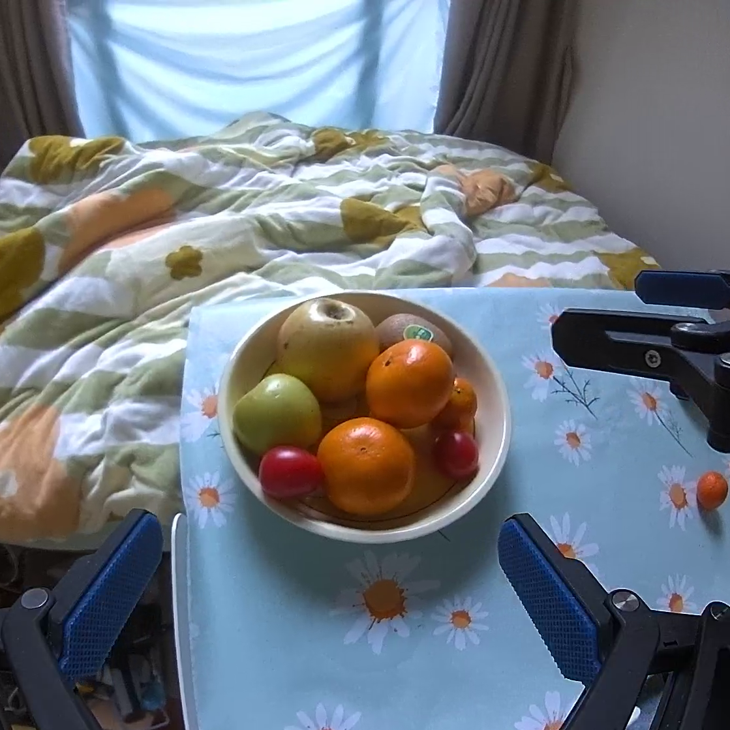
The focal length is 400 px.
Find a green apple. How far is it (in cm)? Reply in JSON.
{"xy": [278, 410], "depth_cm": 23.2}
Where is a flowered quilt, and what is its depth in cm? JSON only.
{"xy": [14, 408], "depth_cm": 49.1}
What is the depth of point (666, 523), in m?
0.244
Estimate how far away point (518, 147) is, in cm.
121.3
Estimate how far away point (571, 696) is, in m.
0.176
